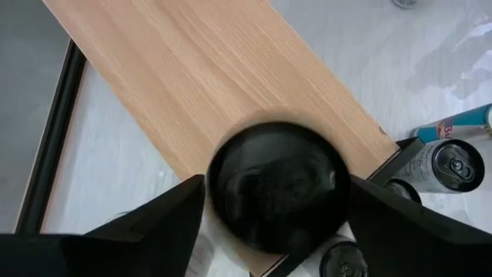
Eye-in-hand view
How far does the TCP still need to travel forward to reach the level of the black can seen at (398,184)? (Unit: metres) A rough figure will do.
0.12
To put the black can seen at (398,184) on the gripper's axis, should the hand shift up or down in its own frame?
down
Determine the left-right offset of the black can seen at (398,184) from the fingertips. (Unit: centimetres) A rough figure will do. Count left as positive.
-14
